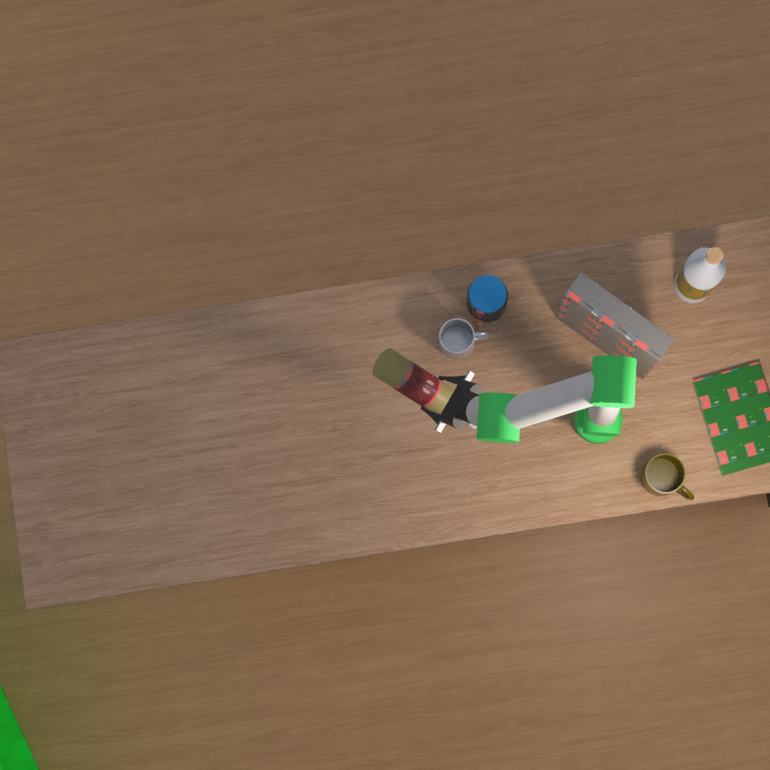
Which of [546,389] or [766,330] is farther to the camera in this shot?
[766,330]

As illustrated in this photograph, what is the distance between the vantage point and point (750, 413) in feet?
10.818

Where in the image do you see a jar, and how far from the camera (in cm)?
[487, 299], 325.1 cm

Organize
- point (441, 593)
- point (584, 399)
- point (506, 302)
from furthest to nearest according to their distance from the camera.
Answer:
point (441, 593) > point (506, 302) > point (584, 399)

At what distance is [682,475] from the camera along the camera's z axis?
3240 millimetres

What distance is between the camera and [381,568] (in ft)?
13.719

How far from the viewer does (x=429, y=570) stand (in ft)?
13.698

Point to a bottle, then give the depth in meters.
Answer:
[413, 381], 2.996 meters

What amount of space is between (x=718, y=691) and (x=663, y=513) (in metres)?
0.463

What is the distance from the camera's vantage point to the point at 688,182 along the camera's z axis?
4267 mm

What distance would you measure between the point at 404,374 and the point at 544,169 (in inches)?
57.47

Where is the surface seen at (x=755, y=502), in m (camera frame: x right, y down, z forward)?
(0.936, 0.296, 4.158)

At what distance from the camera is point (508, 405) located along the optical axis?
277.4 centimetres

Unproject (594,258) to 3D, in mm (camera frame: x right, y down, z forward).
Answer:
(427, -259, 3367)

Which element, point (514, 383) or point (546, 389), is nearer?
point (546, 389)

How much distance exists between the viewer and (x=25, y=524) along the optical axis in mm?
3354

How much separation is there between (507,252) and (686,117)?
0.588m

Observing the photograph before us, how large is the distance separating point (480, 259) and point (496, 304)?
3.390ft

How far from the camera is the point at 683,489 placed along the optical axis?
322.2 cm
